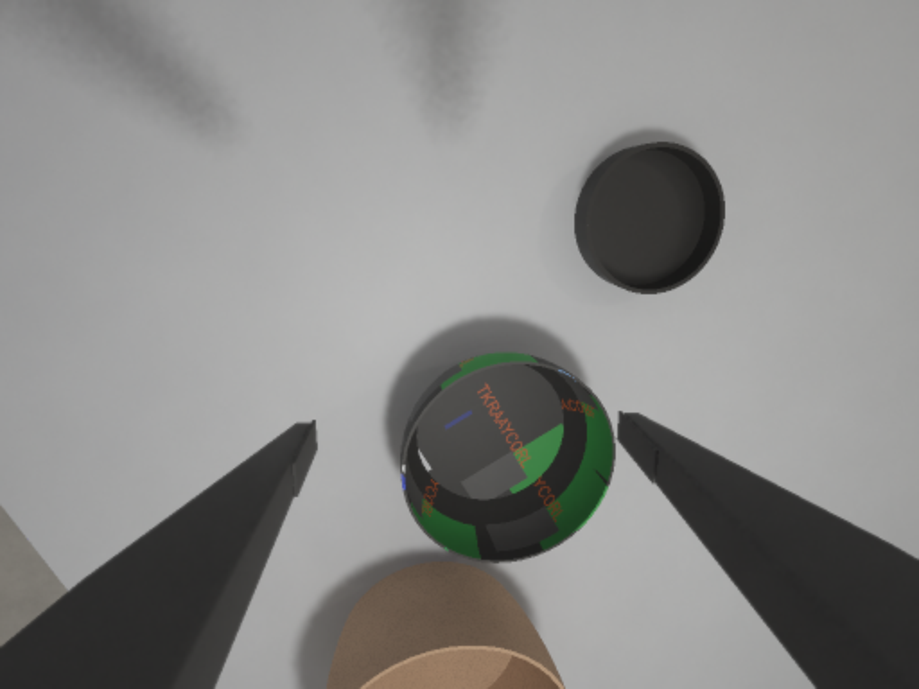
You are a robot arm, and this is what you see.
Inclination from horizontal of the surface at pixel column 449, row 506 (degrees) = 68
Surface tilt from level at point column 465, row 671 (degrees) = 0
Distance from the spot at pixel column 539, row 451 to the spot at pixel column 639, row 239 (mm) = 143
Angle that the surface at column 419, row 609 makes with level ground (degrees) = 86
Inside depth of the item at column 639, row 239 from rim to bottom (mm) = 16
